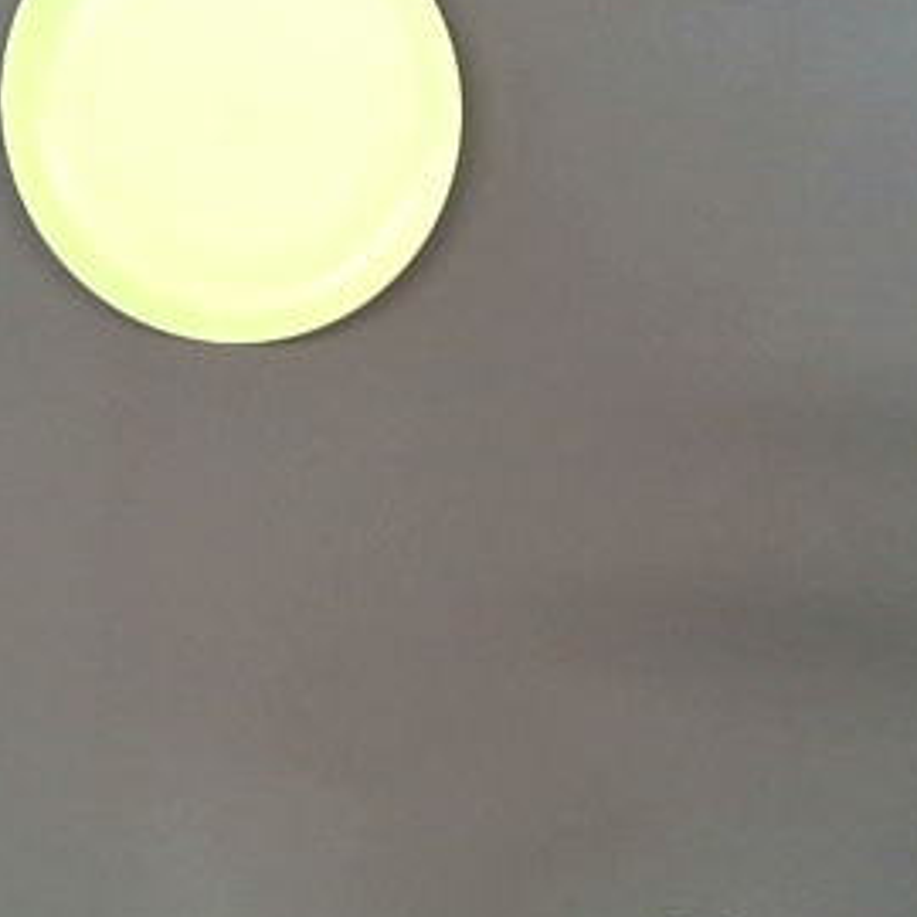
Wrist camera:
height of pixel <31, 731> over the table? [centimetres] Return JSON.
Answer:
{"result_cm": 0.0}
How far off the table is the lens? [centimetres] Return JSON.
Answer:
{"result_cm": 56.3}
